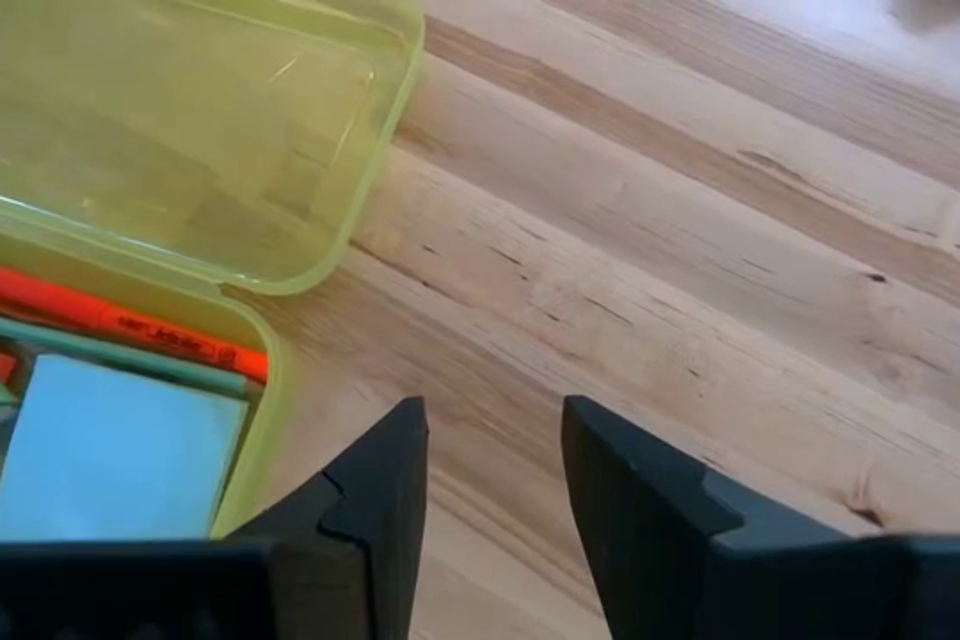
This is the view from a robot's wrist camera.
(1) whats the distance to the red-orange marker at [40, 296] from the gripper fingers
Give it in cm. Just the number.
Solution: 21.7
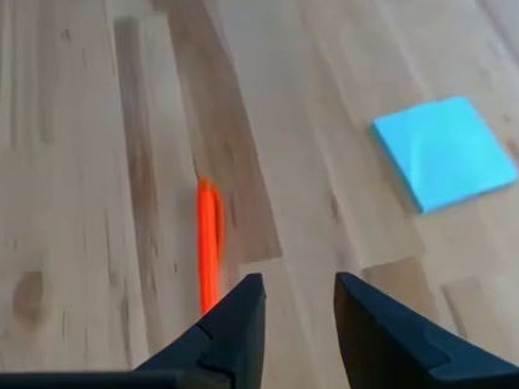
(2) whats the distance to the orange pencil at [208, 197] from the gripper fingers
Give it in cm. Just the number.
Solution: 15.3
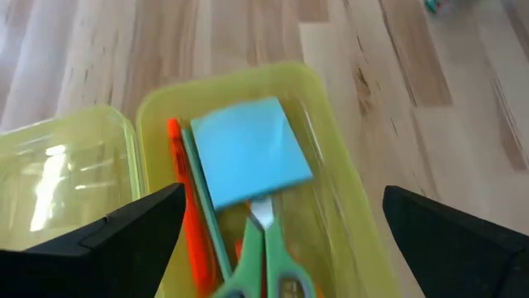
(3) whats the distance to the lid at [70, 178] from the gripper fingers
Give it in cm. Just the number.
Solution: 19.6
